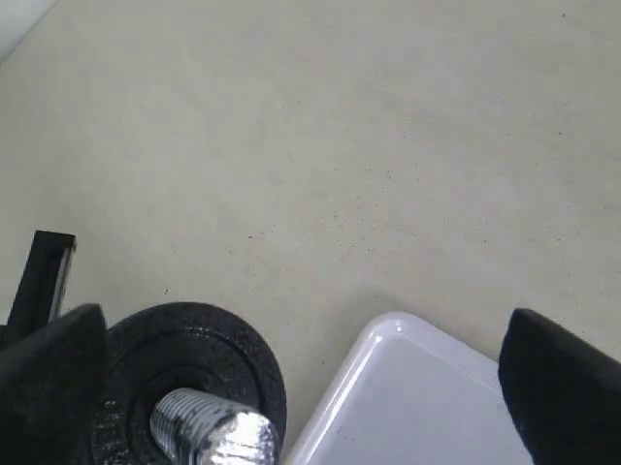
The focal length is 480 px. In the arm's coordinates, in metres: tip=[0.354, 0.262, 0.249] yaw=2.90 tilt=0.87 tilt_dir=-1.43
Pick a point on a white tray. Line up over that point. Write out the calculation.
White tray: pixel (412, 397)
Going straight down, the gripper lands at: (446, 400)
Error right in the image ≈ -0.022 m
Error up in the image ≈ 0.003 m
Image right, in the arm's axes = (cos(yaw), sin(yaw)) = (cos(2.90), sin(2.90)) = (-0.971, 0.239)
Image up, in the arm's axes = (-sin(yaw), cos(yaw)) = (-0.239, -0.971)
Move = error right · image right + error up · image up = -0.022 · (-0.971, 0.239) + 0.003 · (-0.239, -0.971) = (0.021, -0.008) m
Goal = tip + move = (0.354, 0.262) + (0.021, -0.008) = (0.375, 0.254) m
Distance to move = √(0.021² + (-0.008)²) = 0.022 m
Already lined up (within 0.02 m)? 0.022 ≥ 0.02, so no
